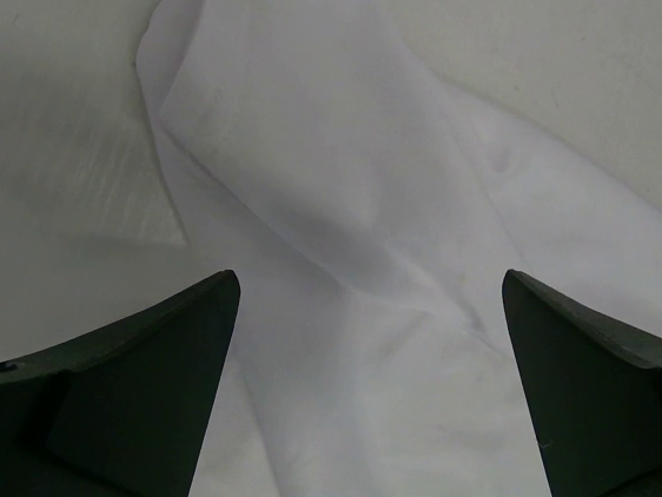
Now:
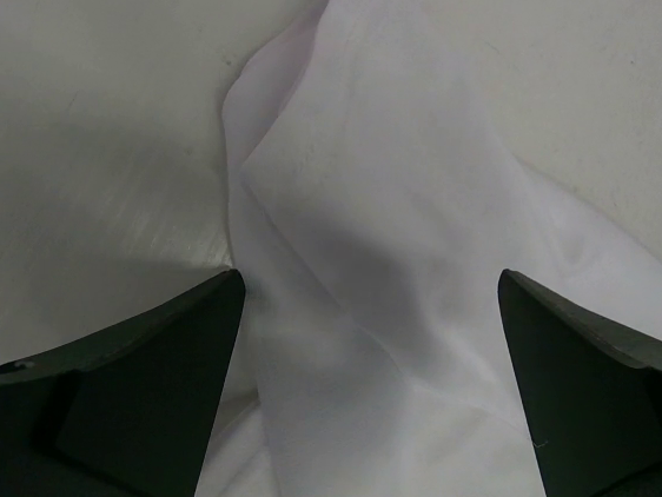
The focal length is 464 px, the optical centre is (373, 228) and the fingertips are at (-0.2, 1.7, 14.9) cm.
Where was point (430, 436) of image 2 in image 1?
[377, 337]
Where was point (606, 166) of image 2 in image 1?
[544, 66]
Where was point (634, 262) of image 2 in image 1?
[568, 164]
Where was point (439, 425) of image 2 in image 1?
[385, 328]
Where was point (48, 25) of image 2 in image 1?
out of view
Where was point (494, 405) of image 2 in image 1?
[435, 306]
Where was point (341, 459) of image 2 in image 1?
[299, 362]
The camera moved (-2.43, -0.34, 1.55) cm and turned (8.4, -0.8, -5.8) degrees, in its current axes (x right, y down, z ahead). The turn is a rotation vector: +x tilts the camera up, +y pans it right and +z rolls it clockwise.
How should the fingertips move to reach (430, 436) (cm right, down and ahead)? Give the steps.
Same point in image 1: (377, 337)
Lens distortion: small
With the camera's turn undone = (377, 337) rotated by (-8.4, 0.8, 5.8) degrees = (369, 412)
Shift in x = 369 - 430 = -61 px
Pixels from centre = 369 - 373 = -4 px
Depth = (focal length · move right - pixels from centre · move ahead) / shift = (464 · (-2.43) - (-4) · 1.55) / (-61) = (-1127.52 - (-6.2)) / (-61) = -1121.32 / (-61) = 18.4 cm
Right of the camera = (x - centre x) · depth / focal length = (430 - 373) · 18.4 / 464 = 2.3 cm
Down from the camera = (y - centre y) · depth / focal length = (436 - 228) · 18.4 / 464 = 8.2 cm
Offset = (right, down, depth) - fingertips = (2.3, 8.2, 18.4) - (-0.2, 1.7, 14.9) = (2.5, 6.5, 3.5) cm
If I closed now, would that point be between the fingertips? no
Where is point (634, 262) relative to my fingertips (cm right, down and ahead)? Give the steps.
Same point in image 1: (568, 164)
Lens distortion: small
With the camera's turn undone = (568, 164) rotated by (-8.4, 0.8, 5.8) degrees = (576, 252)
Shift in x = 576 - 634 = -58 px
Pixels from centre = 576 - 373 = 203 px
Depth = (focal length · move right - pixels from centre · move ahead) / shift = (464 · (-2.43) - 203 · 1.55) / (-58) = (-1127.52 - 314.65) / (-58) = -1442.17 / (-58) = 24.9 cm
Right of the camera ≈ 14.2 cm
Down from the camera ≈ 1.8 cm
Offset = (right, down, depth) - fingertips = (14.2, 1.8, 24.9) - (-0.2, 1.7, 14.9) = (14.4, 0.1, 10.0) cm
If I closed now, would that point be between the fingertips? no
